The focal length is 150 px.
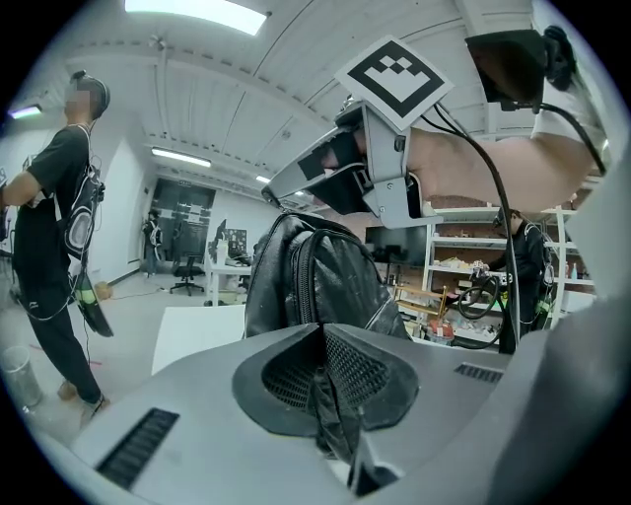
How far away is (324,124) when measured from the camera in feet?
5.486

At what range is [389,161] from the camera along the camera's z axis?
9.9 centimetres

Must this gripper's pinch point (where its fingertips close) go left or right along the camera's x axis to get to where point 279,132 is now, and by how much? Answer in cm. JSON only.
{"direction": "left", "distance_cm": 63.7}

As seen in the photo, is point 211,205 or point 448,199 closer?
point 448,199

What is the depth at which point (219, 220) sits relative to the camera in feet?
12.616

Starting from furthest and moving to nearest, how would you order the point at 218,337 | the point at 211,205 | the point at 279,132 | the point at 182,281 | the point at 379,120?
the point at 211,205 → the point at 182,281 → the point at 279,132 → the point at 218,337 → the point at 379,120

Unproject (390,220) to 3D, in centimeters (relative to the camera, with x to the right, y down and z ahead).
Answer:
(7.1, -3.1, 13.7)

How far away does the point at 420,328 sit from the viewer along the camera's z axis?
131.7 cm

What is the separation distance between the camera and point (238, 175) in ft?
10.993

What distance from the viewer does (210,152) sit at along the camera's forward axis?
2.306m

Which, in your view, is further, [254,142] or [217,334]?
[254,142]

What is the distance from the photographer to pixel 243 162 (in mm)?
2784

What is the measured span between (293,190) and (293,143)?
2.805 metres

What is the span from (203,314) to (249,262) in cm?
135.0

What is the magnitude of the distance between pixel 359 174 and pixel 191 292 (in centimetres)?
331.6

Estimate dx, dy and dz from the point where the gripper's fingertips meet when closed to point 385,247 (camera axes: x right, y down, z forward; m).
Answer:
(1.246, -0.150, 2.541)

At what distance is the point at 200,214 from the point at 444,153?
502.5cm

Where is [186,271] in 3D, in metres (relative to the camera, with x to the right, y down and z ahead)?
(-2.394, 0.355, 2.179)

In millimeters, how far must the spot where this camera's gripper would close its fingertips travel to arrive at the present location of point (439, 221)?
137

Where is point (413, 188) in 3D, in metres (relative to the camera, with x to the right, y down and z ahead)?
(0.092, -0.062, 0.124)

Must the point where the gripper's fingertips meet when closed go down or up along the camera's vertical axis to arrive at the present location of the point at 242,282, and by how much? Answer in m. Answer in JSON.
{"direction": "down", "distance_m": 0.478}

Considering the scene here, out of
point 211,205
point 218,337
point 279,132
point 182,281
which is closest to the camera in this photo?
point 218,337

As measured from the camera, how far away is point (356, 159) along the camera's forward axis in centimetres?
11.6

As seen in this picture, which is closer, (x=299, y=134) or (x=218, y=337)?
(x=218, y=337)

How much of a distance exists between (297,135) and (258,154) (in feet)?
3.296

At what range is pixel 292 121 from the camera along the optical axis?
1.744 metres

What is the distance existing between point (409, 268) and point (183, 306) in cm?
383.1
